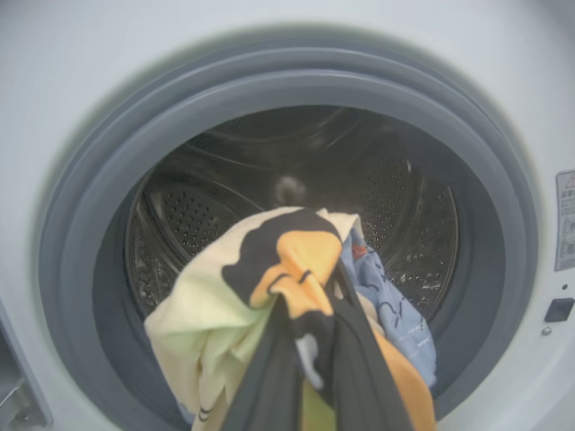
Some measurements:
Q: From the camera, how far is the point at column 170, row 94? Measure in metres. No need to be exact. Return JSON.
A: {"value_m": 0.13}
Q: Distance from camera to the point at column 93, row 275: does it exceed 0.09m? Return JSON.
A: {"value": true}
Q: How far away from the viewer does the point at column 297, row 100 sit? Measure in metres. No need to be exact. Return JSON.
A: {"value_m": 0.14}
Q: distance from camera to the point at column 27, row 71? Measure in metres. No need to be exact. Return JSON.
A: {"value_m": 0.12}
Q: Between the point at column 71, row 286 and the point at column 386, row 85, how far is it? Measure in metres. No need to be exact. Return JSON.
A: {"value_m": 0.19}
